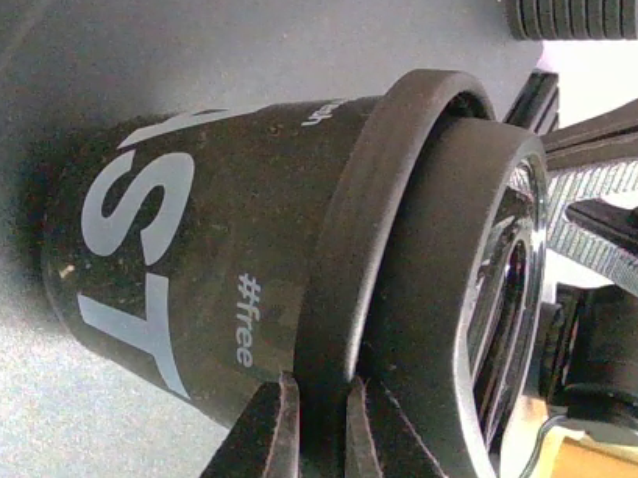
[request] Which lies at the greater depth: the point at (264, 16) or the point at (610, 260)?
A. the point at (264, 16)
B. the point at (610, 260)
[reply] A
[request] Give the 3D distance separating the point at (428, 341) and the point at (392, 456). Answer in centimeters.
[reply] 2.4 cm
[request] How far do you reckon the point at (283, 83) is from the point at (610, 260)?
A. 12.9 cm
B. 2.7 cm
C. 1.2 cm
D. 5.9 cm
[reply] A
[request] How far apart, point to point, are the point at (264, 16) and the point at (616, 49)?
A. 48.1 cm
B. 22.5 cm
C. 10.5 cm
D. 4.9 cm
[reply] A
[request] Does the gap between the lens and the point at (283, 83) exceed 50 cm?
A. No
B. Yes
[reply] A
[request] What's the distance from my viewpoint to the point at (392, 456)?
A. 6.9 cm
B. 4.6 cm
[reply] A
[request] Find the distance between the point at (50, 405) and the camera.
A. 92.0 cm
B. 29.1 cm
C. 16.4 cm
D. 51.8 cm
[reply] C
